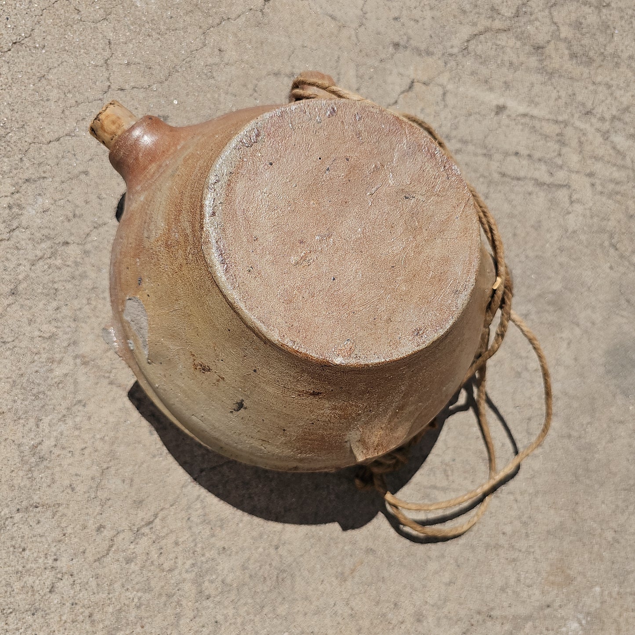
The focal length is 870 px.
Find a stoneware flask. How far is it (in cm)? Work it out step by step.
Position in the image: (294, 278)
Edges: (91, 129), (456, 386)
Size in pixels = sqrt((456 - 91)^2 + (386 - 129)^2) = 446 px
Actual size: about 25.6 cm
Distance = focal length * actual size / size in pixels = 870 * 25.6 / 446 = 49.9 cm
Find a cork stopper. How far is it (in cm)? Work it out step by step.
Position in the image: (111, 123)
Edges: (96, 139), (125, 108)
Size in pixels = sqrt((125 - 96)^2 + (139 - 108)^2) = 42 px
Actual size: about 2.8 cm
Distance = focal length * actual size / size in pixels = 870 * 2.8 / 42 = 58.0 cm
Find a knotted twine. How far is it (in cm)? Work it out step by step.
Position in the image: (475, 369)
Edges: (411, 115), (478, 518)
Size in pixels = sqrt((478 - 411)^2 + (518 - 115)^2) = 409 px
Actual size: about 30.4 cm
Distance = focal length * actual size / size in pixels = 870 * 30.4 / 409 = 64.7 cm
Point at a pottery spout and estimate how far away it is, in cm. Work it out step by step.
Position in the image: (132, 140)
Edges: (95, 117), (164, 159)
Size in pixels = sqrt((164 - 95)^2 + (159 - 117)^2) = 81 px
Actual size: about 5.2 cm
Distance = focal length * actual size / size in pixels = 870 * 5.2 / 81 = 55.9 cm
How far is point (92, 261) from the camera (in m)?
0.670
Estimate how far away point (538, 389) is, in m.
0.734
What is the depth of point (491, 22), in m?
0.765
